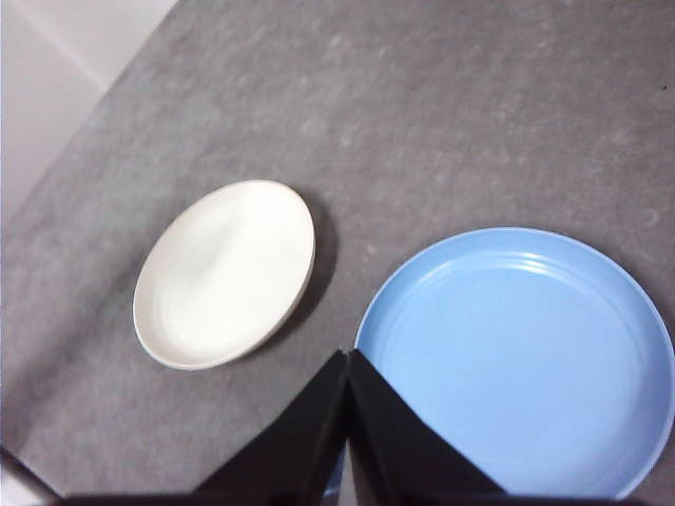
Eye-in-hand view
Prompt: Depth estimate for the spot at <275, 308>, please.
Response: Approximately 0.419 m.

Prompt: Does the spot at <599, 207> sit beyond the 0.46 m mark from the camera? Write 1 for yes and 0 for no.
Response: 0

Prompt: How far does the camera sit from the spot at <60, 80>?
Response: Approximately 1.281 m.

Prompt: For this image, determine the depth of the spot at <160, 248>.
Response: Approximately 0.507 m.

